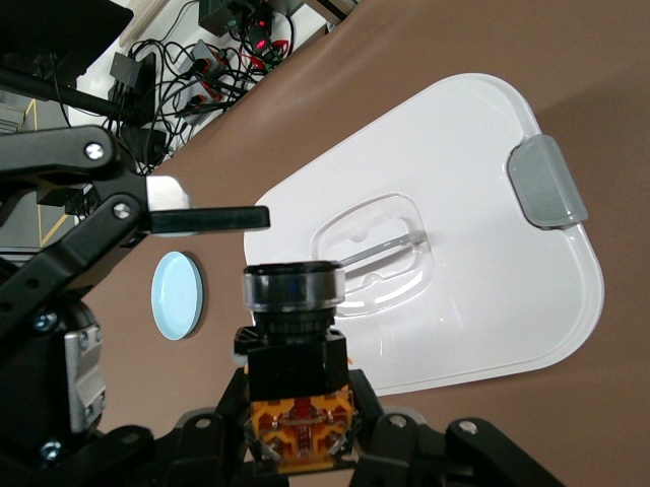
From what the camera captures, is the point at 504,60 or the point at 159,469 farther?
the point at 504,60

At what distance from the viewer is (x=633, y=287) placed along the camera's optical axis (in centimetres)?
35.2

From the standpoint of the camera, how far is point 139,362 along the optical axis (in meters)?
0.923

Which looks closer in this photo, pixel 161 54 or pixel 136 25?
pixel 161 54

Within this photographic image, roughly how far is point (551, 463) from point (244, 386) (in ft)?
1.257

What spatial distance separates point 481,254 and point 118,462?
256mm

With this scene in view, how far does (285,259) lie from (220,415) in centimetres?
30.0

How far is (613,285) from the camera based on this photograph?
14.20 inches

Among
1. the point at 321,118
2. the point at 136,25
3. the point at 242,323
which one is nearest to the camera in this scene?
the point at 321,118

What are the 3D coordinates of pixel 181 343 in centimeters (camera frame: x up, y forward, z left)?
(-20.5, 81.5, 30.4)

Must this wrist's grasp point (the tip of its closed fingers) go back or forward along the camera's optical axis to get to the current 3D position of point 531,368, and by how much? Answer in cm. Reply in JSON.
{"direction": "forward", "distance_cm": 10.3}

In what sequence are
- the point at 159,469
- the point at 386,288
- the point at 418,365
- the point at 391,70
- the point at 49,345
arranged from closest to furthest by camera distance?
the point at 159,469 → the point at 49,345 → the point at 418,365 → the point at 386,288 → the point at 391,70

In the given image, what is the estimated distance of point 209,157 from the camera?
0.781 metres

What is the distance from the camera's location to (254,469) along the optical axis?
0.389ft

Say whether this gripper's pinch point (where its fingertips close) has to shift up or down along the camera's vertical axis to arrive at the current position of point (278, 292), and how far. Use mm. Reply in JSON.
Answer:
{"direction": "up", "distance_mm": 45}

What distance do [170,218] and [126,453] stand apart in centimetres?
7.3

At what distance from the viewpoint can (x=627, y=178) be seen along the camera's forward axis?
359mm

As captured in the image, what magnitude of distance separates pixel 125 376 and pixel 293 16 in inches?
35.08

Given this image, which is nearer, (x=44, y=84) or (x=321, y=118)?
(x=321, y=118)

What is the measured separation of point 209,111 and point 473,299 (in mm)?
653

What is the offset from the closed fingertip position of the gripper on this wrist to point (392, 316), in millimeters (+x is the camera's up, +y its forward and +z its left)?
(0, 170, -66)

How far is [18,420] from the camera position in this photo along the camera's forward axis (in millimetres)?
127

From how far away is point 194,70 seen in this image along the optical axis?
0.767 metres

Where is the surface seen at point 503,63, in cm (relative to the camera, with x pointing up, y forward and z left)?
(20.4, 43.5, -19.6)

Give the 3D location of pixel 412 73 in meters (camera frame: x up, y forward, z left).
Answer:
(0.222, 0.506, -0.110)

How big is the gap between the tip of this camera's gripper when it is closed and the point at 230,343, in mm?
586

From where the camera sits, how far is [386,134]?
34.9cm
